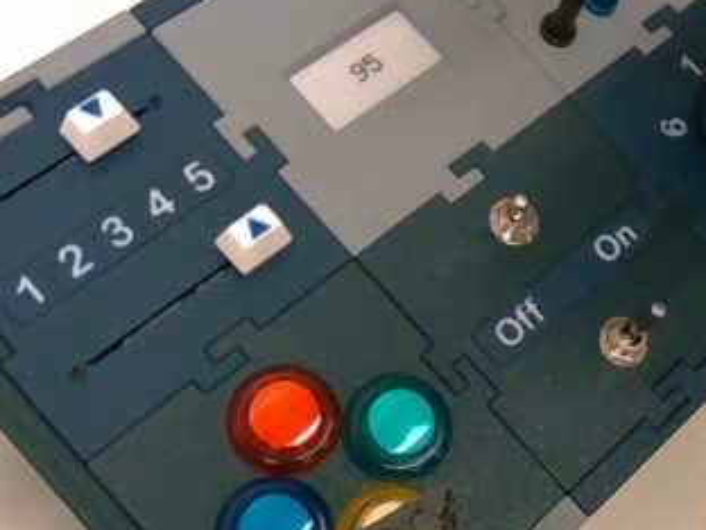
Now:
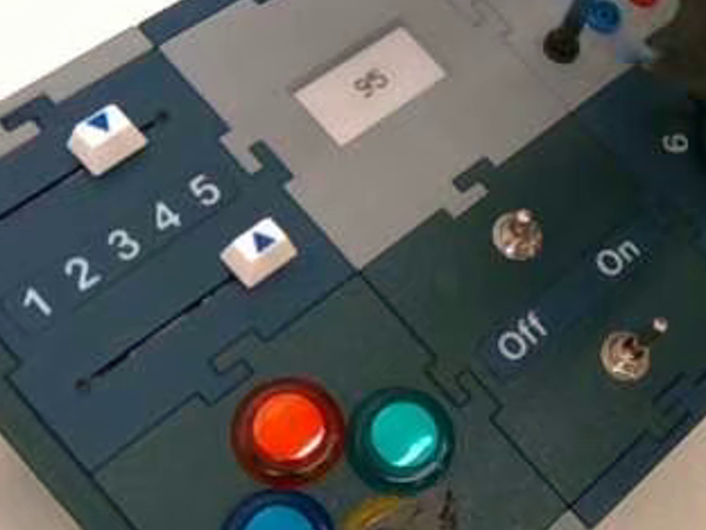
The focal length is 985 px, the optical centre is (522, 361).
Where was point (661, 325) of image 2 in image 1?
[660, 310]
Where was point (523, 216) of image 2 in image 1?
[520, 201]
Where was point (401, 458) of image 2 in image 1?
[398, 445]
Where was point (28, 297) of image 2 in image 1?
[21, 285]
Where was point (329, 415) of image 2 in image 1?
[325, 402]
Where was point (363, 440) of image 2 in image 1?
[359, 427]
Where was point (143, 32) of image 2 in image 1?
[136, 16]
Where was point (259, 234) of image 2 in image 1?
[253, 220]
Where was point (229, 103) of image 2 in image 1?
[223, 87]
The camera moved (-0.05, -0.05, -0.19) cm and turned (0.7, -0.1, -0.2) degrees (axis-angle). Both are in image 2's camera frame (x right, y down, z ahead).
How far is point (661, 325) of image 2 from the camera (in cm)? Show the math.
In image 1: (660, 310)
Lens distortion: small
With the camera's turn undone = (660, 310) rotated by (-0.7, 0.1, 0.2) degrees = (662, 323)
Disparity in y = 323 - 325 = -2 px, too small to triangulate
Depth: about 33.0 cm
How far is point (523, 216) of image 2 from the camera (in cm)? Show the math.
In image 1: (520, 201)
Lens distortion: small
With the camera's turn undone = (520, 201) rotated by (-0.7, 0.1, 0.2) degrees = (522, 213)
Disparity in y = 213 - 216 = -3 px, too small to triangulate
Depth: about 32.8 cm
